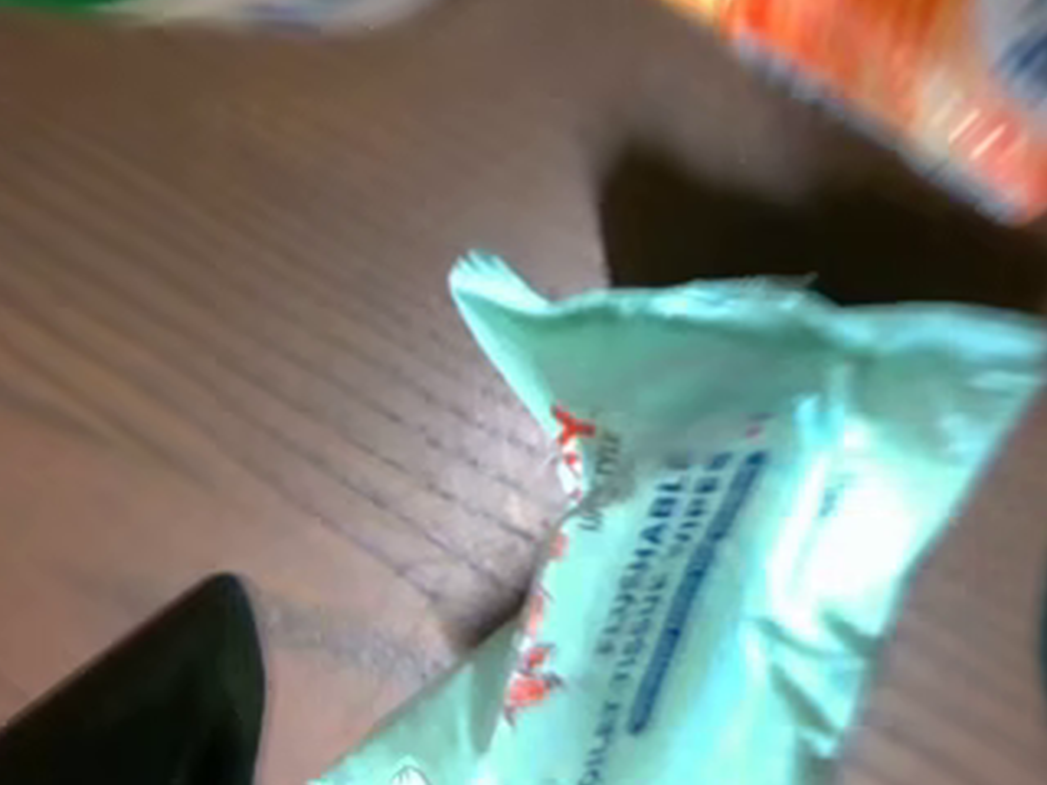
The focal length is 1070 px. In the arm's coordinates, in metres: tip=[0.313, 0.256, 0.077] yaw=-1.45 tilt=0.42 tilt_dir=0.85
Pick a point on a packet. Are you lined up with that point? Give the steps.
Packet: pixel (777, 426)
Spot straight below the gripper: (729, 484)
Gap right in the picture ≈ 0.005 m
Gap up in the picture ≈ 0.006 m
Picture right, in the arm's axes = (cos(yaw), sin(yaw)) = (cos(-1.45), sin(-1.45)) = (0.121, -0.993)
Picture up, in the arm's axes = (-sin(yaw), cos(yaw)) = (0.993, 0.121)
Move = gap right × picture right + gap up × picture up = 0.005 × (0.121, -0.993) + 0.006 × (0.993, 0.121) = (0.007, -0.004) m
Goal = tip + move = (0.313, 0.256) + (0.007, -0.004) = (0.320, 0.252) m
Length of the move = √(0.007² + (-0.004)²) = 0.008 m
Lined up (within 0.02 m)? 0.008 < 0.02, so yes
